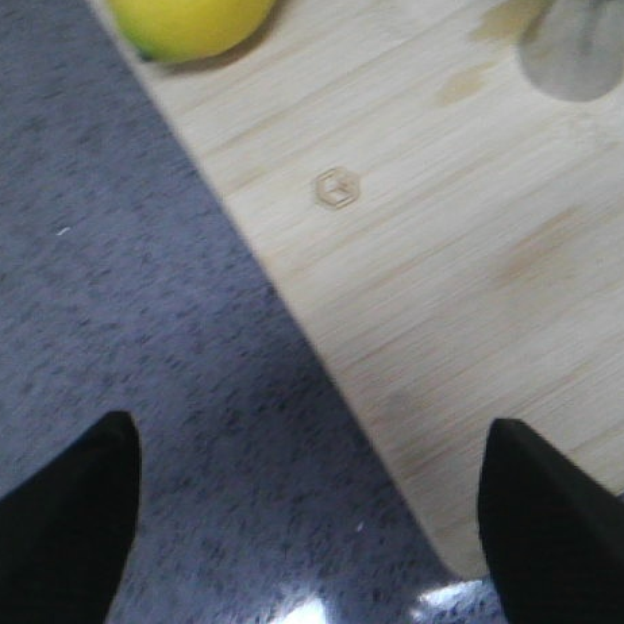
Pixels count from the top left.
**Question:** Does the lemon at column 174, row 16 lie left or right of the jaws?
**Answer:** Left.

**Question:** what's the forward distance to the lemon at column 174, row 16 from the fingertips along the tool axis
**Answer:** 15.0 centimeters.

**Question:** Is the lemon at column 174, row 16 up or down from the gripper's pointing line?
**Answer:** Up.

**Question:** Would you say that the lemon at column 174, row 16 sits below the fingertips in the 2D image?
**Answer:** No.

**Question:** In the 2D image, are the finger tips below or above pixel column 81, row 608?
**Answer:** Above.

